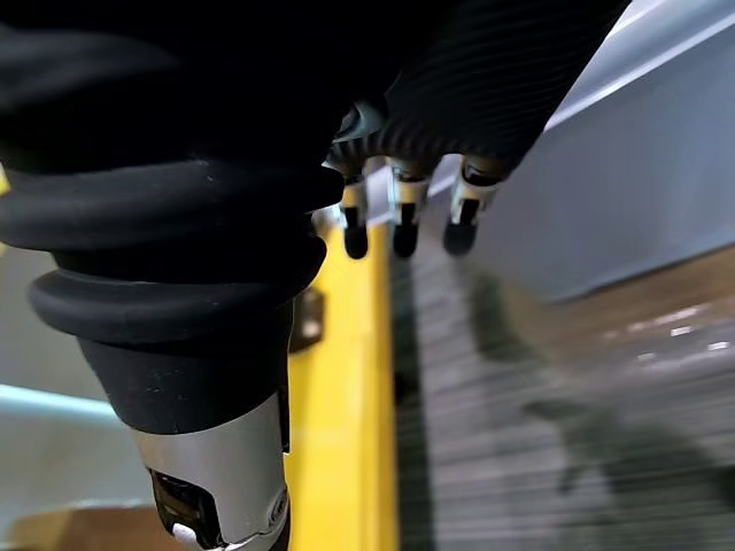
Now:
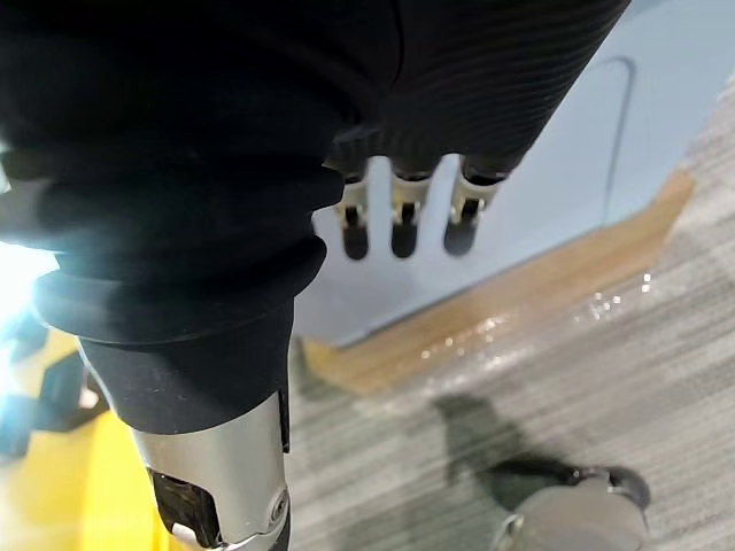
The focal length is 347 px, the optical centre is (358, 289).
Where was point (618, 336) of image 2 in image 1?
out of view
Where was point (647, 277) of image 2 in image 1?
out of view
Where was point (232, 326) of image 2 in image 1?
on the gripper
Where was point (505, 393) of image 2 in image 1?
out of view
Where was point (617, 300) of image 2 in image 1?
out of view
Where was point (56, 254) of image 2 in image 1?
on the gripper
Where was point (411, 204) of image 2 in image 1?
on the gripper
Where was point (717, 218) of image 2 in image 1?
out of view
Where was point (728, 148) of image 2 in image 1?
out of view
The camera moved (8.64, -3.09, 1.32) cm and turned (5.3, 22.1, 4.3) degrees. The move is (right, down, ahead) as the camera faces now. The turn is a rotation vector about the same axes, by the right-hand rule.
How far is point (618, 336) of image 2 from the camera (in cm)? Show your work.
In image 1: out of view, so can't triangulate
Estimated depth ≈ 46.8 cm
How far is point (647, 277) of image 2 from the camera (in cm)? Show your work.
In image 1: out of view, so can't triangulate
Estimated depth ≈ 47.7 cm
